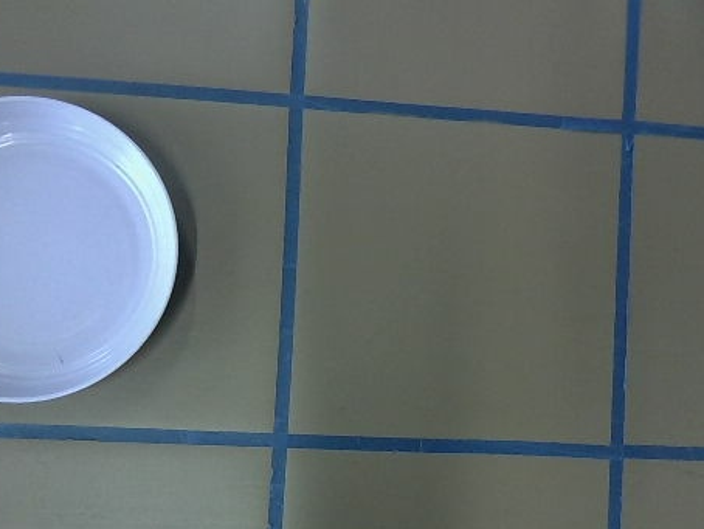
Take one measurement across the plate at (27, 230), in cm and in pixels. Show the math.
True size ~ 19.7 cm
Edges: (27, 96), (27, 401)
Size in the image = 401 - 96 = 305 px
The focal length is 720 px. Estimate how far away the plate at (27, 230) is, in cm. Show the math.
Depth = focal length * true size / size in the image = 720 * 19.7 / 305 = 46.5 cm
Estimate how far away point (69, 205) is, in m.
0.483
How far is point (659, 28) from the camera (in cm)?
53.1
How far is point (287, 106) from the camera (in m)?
0.503
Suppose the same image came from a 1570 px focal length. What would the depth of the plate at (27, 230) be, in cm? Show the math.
Depth = focal length * true size / size in the image = 1570 * 19.7 / 305 = 101.4 cm
